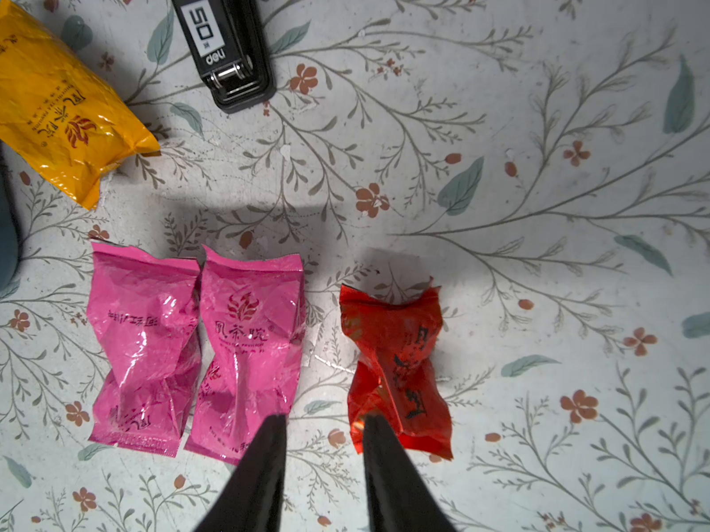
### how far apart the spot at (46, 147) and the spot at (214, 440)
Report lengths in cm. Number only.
17.1

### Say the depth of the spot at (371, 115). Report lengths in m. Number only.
0.176

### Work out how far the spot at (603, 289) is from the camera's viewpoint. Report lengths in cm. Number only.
18.7

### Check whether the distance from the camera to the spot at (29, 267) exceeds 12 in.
No.

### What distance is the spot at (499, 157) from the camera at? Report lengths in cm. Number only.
18.0

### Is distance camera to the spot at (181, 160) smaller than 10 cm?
No.

